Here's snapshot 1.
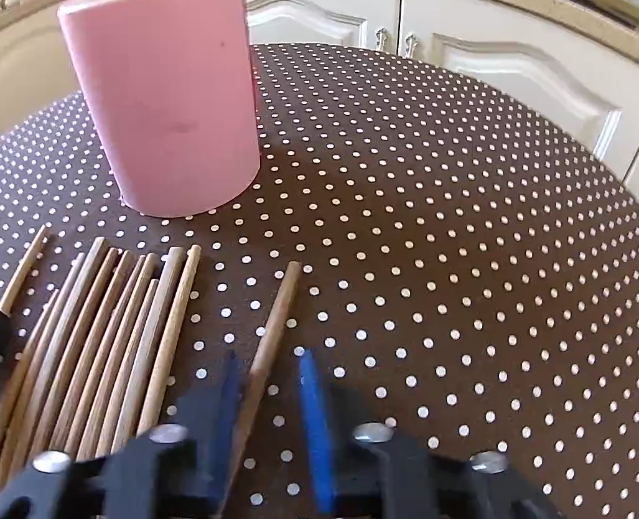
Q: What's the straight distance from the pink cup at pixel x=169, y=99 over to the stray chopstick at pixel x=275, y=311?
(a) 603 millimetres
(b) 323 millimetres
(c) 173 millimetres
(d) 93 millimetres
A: d
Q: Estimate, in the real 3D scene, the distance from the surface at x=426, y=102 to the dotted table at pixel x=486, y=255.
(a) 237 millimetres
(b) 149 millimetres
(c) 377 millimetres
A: b
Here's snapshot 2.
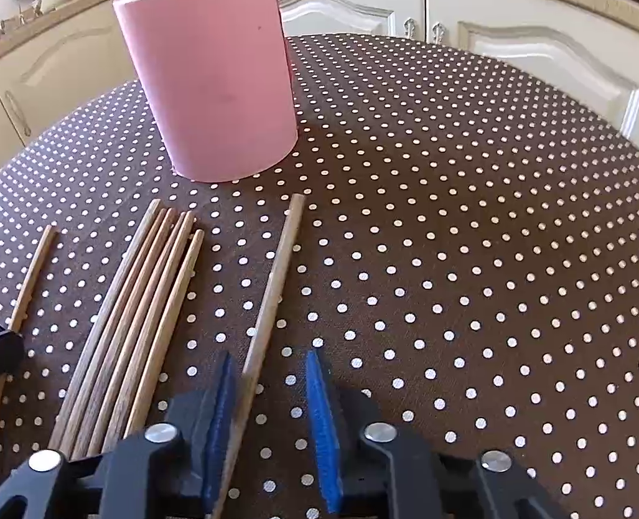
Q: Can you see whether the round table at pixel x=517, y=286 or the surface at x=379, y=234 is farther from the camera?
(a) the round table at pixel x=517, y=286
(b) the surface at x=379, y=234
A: b
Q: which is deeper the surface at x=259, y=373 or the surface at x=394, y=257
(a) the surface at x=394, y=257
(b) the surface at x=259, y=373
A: a
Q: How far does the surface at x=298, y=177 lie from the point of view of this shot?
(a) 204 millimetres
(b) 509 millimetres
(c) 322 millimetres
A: a
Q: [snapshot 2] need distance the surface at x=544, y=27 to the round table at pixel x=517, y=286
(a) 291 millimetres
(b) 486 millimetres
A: b
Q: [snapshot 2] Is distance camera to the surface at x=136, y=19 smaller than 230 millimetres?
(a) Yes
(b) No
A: a
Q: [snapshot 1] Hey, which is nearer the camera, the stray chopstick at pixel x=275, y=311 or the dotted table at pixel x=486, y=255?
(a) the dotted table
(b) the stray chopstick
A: b
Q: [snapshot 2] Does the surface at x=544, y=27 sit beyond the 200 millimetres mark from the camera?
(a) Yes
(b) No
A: a
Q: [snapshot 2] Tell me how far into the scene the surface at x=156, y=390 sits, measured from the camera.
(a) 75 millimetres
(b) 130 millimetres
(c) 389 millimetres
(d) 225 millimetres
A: b
